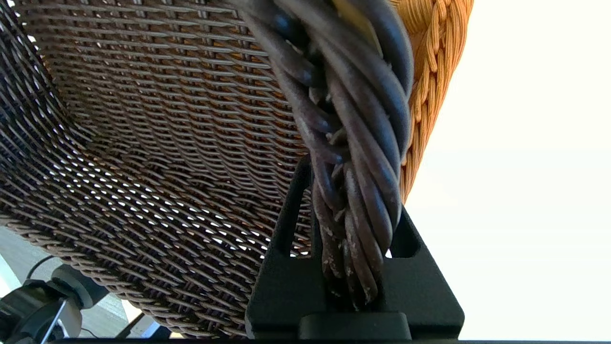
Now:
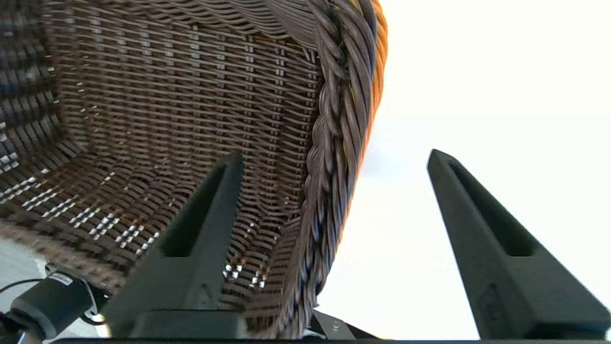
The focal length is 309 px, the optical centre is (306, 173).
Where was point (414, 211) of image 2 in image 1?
[454, 193]
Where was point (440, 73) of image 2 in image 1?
[493, 44]
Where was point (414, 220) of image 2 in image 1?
[454, 203]
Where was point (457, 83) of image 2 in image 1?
[511, 56]
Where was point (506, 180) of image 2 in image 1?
[559, 161]
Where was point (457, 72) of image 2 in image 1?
[512, 43]
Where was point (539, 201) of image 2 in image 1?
[597, 185]
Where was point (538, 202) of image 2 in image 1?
[595, 186]
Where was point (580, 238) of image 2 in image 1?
out of view
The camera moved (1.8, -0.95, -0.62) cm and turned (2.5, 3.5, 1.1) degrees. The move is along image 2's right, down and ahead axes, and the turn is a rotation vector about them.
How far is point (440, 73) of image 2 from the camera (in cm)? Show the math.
In image 1: (493, 44)
Lens distortion: small
Without the rotation = (493, 44) rotated by (-2.5, -3.5, -1.1) degrees = (463, 60)
Disparity in x = 463 - 440 = 23 px
Pixels from centre = 463 - 306 = 157 px
Depth = (focal length × move right - pixels from centre × move ahead) / disparity = (309 × 1.8 - 157 × (-0.62)) / 23 = (556.2 - (-97.34)) / 23 = 653.54 / 23 = 28.4 cm
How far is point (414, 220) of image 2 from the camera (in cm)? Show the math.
In image 1: (454, 203)
Lens distortion: small
Without the rotation = (454, 203) rotated by (-2.5, -3.5, -1.1) degrees = (433, 213)
Disparity in x = 433 - 414 = 19 px
Pixels from centre = 433 - 306 = 127 px
Depth = (focal length × move right - pixels from centre × move ahead) / disparity = (309 × 1.8 - 127 × (-0.62)) / 19 = (556.2 - (-78.74)) / 19 = 634.94 / 19 = 33.4 cm
